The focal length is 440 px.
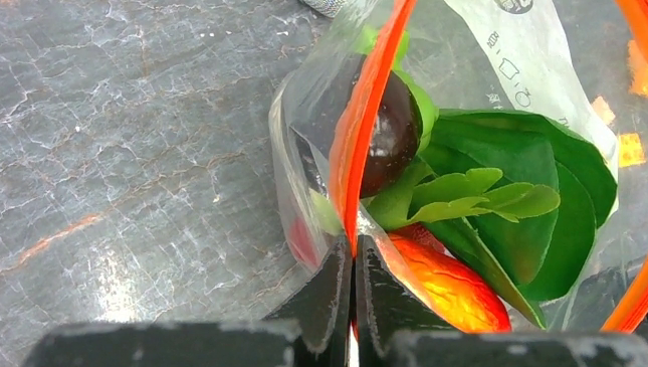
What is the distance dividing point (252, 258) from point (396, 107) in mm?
200

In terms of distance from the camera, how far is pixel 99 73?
330 mm

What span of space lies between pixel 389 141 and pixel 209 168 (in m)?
0.197

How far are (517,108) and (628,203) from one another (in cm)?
36.7

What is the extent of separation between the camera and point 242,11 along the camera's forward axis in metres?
0.366

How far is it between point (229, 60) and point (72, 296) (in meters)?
0.205

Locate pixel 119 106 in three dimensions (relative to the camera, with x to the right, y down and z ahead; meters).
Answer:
(-0.149, -0.056, 0.331)

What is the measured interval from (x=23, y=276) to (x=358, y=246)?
27.0 centimetres

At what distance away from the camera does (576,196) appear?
7.19 inches

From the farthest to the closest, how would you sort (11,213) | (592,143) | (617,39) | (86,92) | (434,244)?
(617,39) > (86,92) > (11,213) > (434,244) > (592,143)

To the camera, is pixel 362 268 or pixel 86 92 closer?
pixel 362 268

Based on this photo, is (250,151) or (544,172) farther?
(250,151)

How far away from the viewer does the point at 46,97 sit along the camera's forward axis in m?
0.319

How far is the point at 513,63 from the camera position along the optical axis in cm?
19.0

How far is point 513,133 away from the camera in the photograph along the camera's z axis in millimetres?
188

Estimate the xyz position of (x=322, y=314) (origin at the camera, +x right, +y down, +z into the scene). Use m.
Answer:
(0.000, 0.025, 0.083)

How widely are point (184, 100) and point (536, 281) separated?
27.7cm

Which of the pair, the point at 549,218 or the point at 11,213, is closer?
the point at 549,218

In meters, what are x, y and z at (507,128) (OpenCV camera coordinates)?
(0.083, -0.025, 0.189)

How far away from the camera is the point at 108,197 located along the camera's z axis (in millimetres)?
320

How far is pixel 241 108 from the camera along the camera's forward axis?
0.354 meters

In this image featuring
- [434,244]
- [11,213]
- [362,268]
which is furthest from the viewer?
[11,213]

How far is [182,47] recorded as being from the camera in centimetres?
34.9
